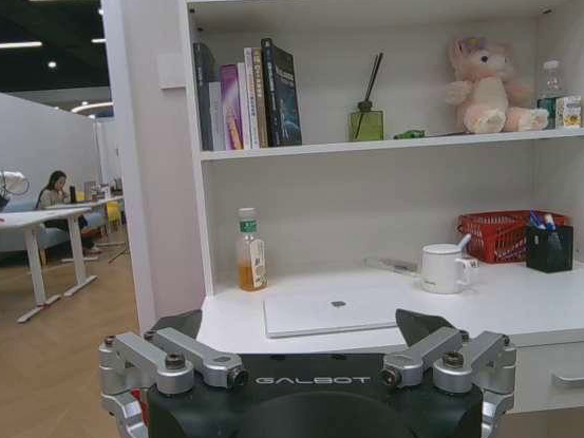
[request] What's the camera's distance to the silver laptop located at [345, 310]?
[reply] 82.4 cm
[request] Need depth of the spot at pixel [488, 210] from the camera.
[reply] 128.0 cm
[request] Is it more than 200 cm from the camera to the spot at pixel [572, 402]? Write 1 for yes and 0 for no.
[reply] 0
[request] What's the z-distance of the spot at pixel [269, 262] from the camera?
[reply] 123.7 cm
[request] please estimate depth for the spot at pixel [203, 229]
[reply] 96.9 cm
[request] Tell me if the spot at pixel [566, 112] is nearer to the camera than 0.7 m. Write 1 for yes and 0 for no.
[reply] 0
